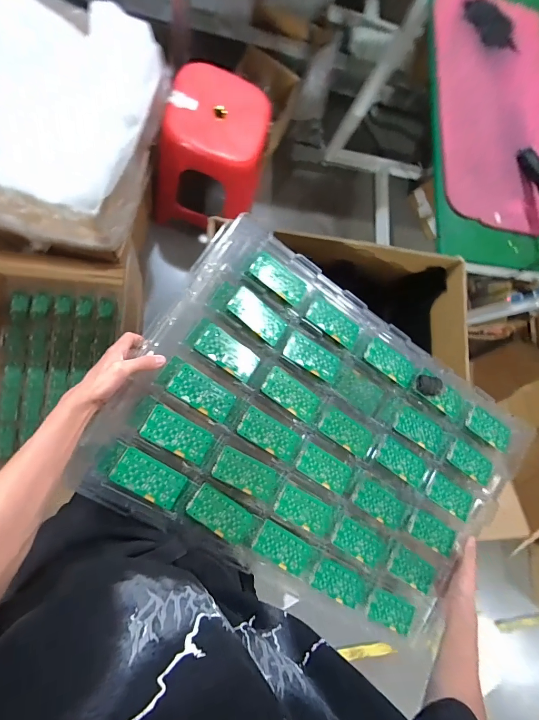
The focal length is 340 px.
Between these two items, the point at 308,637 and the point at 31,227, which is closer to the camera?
the point at 308,637

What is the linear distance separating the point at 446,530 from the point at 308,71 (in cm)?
154.9

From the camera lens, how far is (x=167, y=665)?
0.215 meters

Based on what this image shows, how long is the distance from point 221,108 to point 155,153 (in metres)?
0.244

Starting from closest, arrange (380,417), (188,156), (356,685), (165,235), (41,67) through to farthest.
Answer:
1. (356,685)
2. (380,417)
3. (41,67)
4. (188,156)
5. (165,235)

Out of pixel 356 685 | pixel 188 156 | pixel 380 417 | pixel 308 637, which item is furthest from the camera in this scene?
pixel 188 156

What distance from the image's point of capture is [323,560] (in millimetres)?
542

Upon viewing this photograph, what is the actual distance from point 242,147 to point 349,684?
1.240 metres

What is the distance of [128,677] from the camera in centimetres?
21.4

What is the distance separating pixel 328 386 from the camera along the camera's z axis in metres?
0.557

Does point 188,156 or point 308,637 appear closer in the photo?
point 308,637

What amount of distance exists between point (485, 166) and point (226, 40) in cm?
111.2

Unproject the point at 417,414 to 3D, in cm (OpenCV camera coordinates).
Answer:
(25.9, 9.4, 59.5)

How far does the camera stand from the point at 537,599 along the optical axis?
4.857 ft

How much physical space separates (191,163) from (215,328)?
843 millimetres

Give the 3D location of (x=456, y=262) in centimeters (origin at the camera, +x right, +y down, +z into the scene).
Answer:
(40.9, -21.3, 74.5)

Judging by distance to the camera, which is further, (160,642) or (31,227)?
(31,227)

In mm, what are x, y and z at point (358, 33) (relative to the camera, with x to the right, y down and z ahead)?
(450, -1643, 1712)

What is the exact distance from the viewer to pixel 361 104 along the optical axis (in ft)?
4.141

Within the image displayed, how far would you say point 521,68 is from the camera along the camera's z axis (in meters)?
0.866

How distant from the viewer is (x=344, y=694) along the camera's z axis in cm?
28.2

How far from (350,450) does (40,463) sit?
427mm

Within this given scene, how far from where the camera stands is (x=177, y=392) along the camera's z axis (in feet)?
1.569
